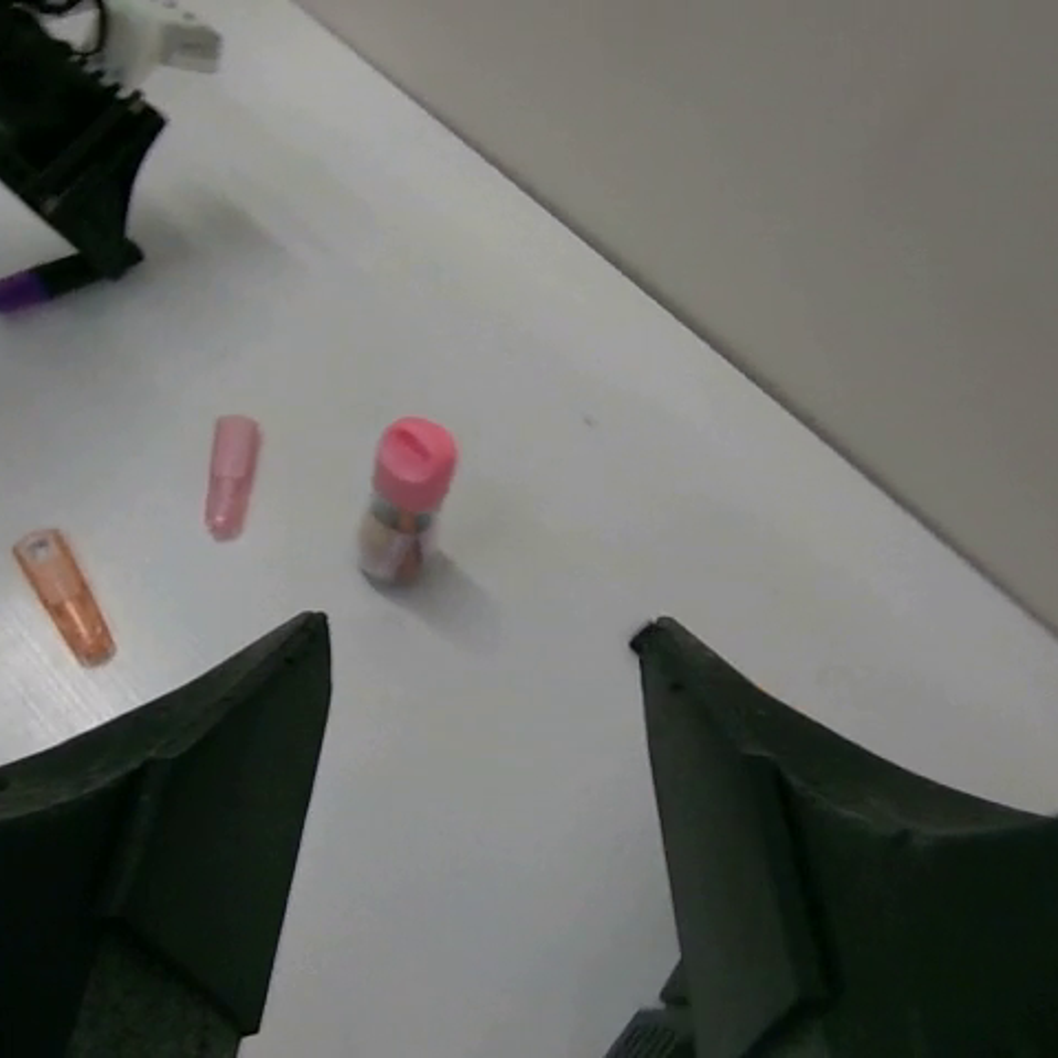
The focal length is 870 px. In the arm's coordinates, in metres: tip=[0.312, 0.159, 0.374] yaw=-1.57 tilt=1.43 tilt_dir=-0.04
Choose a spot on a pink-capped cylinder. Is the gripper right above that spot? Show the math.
Pink-capped cylinder: at (417, 452)
Going straight down, the gripper lands at: (341, 914)
Gap right in the picture ~ 0.008 m
Gap up in the picture ~ 0.202 m
Picture right, in the arm's axes = (cos(yaw), sin(yaw)) = (cos(-1.57), sin(-1.57)) = (0.001, -1.000)
Picture up, in the arm's axes = (-sin(yaw), cos(yaw)) = (1.000, 0.001)
Move = gap right * picture right + gap up * picture up = 0.008 * (0.001, -1.000) + 0.202 * (1.000, 0.001) = (0.202, -0.008) m
Target = tip + move = (0.312, 0.159) + (0.202, -0.008) = (0.514, 0.151) m
Distance to move = sqrt(0.202**2 + (-0.008)**2) = 0.202 m
Lined up (within 0.02 m)? 0.202 >= 0.02, so no
